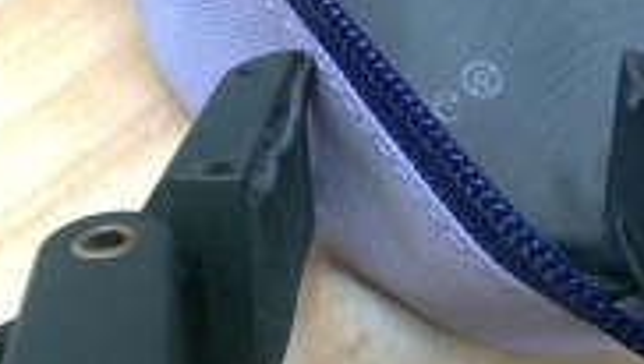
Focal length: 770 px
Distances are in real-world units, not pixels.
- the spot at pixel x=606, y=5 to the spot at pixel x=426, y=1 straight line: 30 millimeters
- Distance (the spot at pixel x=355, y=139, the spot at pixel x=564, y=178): 35 millimeters
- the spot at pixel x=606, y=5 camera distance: 119 millimeters
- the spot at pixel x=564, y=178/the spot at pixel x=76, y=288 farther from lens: the spot at pixel x=564, y=178
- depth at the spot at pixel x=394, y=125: 86 millimeters
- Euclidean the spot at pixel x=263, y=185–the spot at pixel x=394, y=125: 19 millimeters
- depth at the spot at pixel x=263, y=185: 76 millimeters
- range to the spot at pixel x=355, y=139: 92 millimeters
